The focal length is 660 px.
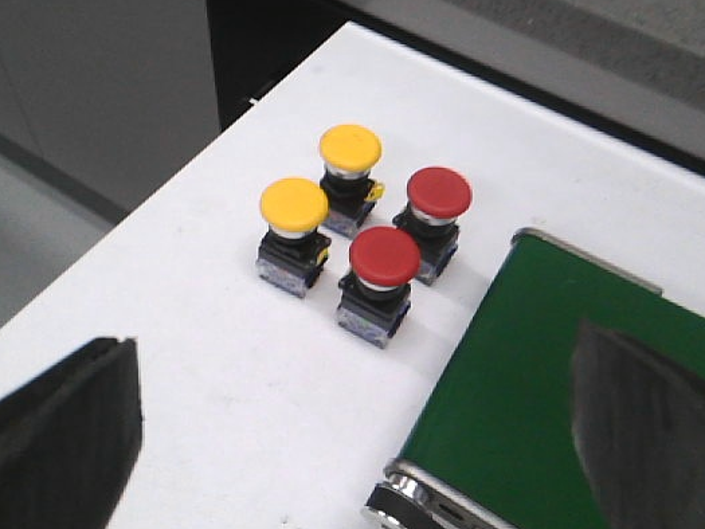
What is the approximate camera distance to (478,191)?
1.560ft

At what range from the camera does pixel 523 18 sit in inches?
19.32

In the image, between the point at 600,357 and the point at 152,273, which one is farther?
the point at 152,273

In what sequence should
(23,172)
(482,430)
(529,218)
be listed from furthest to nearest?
(23,172)
(529,218)
(482,430)

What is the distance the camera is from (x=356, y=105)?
0.52m

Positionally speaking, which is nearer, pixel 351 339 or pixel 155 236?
pixel 351 339

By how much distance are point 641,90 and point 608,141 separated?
47 millimetres

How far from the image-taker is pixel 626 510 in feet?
0.31

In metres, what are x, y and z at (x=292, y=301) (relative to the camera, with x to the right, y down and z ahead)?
(-0.038, 0.023, 0.411)

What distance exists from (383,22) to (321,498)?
408 mm

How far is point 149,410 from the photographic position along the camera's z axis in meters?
0.37

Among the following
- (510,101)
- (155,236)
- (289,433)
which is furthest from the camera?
(510,101)

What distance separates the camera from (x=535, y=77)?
0.53 m

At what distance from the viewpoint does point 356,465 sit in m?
0.36

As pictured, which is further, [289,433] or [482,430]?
[289,433]

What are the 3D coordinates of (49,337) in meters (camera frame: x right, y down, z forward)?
(-0.175, 0.042, 0.385)

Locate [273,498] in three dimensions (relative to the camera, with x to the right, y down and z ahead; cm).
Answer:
(-4.0, 11.9, 34.6)

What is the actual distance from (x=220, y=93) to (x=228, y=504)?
0.56 metres

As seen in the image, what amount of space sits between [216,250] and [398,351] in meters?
0.13

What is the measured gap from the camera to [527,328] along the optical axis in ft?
1.10

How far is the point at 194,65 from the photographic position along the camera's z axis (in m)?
0.77

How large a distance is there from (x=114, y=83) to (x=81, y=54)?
60mm

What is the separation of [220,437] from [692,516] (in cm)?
30.9
